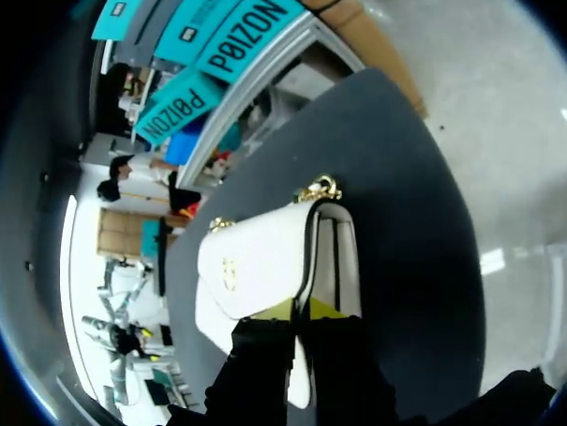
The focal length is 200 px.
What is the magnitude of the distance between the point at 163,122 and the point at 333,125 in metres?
0.687

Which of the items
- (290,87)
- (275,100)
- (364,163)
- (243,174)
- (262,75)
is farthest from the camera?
(275,100)

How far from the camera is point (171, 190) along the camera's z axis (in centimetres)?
189.9

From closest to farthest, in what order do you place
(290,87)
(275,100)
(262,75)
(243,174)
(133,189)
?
(243,174) → (262,75) → (290,87) → (275,100) → (133,189)

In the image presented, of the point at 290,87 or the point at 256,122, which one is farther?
the point at 256,122

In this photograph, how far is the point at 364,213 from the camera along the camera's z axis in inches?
5.42

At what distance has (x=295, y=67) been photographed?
73.0 cm

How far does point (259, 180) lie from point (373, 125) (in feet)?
0.534

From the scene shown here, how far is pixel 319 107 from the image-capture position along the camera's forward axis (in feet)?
0.644

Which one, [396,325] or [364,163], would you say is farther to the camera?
[364,163]

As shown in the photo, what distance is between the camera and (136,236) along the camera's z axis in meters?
2.723

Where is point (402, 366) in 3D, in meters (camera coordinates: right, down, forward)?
(0.079, 0.104, 0.086)

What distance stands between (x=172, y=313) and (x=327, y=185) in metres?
0.914

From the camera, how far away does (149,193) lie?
3.047 m

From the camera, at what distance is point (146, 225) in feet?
4.841

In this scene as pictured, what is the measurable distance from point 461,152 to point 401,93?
75.6 cm

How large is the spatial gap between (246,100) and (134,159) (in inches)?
66.41

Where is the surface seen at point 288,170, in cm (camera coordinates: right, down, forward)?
(0.5, -4.7, 21.8)

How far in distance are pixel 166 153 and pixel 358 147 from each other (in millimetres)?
884

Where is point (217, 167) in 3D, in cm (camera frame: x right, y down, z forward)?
(-82.8, -57.3, 236.7)

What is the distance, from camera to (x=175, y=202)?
1.926 meters

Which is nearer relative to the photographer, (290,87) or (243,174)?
(243,174)

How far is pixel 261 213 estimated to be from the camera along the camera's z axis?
0.801 ft
